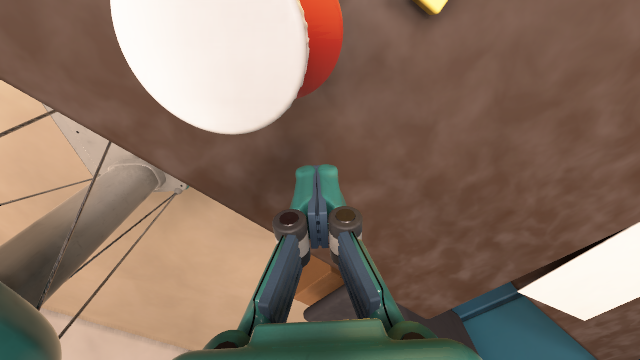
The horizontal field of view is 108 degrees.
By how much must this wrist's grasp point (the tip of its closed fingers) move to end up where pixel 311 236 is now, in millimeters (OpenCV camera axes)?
(-3, 19, -24)

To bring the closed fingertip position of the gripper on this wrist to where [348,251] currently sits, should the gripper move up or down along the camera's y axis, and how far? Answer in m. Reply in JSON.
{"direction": "down", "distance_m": 0.018}

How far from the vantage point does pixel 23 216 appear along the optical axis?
124.5 cm

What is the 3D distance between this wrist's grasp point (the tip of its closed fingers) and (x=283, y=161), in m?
0.111

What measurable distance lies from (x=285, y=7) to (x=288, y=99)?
0.040 ft

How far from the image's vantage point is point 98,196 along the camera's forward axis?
2.156 feet

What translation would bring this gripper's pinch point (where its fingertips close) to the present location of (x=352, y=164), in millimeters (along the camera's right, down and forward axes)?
(35, -24, 105)

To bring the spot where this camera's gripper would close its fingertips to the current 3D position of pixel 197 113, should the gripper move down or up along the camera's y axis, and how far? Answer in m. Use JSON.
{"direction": "up", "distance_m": 0.020}

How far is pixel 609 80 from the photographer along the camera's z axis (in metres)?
0.201

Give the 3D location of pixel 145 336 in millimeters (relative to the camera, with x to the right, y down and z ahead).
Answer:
(-1497, 1343, 2001)

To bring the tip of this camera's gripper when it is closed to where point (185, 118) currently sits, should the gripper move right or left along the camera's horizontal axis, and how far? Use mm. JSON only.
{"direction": "left", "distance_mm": 22}

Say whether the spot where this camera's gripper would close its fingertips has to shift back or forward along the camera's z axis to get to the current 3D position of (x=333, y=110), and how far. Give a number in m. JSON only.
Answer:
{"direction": "forward", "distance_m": 0.074}

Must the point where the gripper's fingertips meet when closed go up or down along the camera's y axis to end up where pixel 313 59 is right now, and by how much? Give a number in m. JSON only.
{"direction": "up", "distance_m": 0.046}

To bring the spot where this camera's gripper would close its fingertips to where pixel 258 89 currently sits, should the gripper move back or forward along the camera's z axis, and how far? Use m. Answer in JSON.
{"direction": "back", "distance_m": 0.098}

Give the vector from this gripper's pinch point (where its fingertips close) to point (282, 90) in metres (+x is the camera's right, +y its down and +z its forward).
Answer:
(-0.005, -0.023, -0.098)

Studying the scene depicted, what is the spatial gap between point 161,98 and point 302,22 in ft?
0.084

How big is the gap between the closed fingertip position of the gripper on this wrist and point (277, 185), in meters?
0.126

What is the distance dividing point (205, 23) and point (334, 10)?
0.230 ft

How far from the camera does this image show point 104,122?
8.32 inches

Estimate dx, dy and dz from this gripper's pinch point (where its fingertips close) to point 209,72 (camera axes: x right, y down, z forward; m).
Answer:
(-0.016, -0.025, -0.100)
